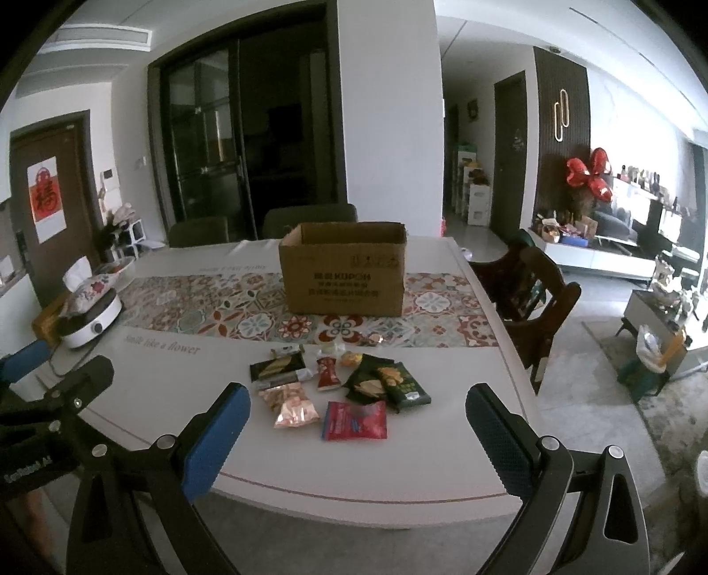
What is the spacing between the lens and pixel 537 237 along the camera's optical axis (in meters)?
2.039

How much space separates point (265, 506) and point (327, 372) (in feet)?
0.700

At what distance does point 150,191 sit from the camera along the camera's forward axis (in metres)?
1.623

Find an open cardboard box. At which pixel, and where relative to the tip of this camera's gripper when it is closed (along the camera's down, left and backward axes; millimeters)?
(345,277), offset (-86, 23, -360)

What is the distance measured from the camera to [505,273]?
0.795 m

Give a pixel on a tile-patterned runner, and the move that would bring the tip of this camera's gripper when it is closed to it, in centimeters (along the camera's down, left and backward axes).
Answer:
(199, 310), offset (-2.3, 38.8, -45.8)

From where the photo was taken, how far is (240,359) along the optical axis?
442 mm

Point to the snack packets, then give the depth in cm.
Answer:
[327, 374], 39.0 cm

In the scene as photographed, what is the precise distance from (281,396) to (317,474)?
0.114m

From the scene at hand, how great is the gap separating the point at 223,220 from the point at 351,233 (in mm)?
730

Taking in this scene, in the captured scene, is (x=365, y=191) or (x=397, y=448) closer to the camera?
(x=397, y=448)

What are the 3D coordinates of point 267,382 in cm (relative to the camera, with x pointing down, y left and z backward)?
(11.7, 13.7, -38.3)

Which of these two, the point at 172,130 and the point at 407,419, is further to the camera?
the point at 172,130

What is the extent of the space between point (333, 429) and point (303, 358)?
155 mm

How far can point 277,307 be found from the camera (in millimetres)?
581

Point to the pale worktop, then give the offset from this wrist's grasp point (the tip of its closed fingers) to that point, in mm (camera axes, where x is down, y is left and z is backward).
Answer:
(177, 381), offset (98, 320, -263)

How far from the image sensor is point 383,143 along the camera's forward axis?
4.607 feet

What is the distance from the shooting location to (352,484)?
25.8 cm

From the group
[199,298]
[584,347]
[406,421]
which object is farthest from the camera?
[584,347]

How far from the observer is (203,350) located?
461mm

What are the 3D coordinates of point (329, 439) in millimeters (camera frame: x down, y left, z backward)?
(168, 36, -311)
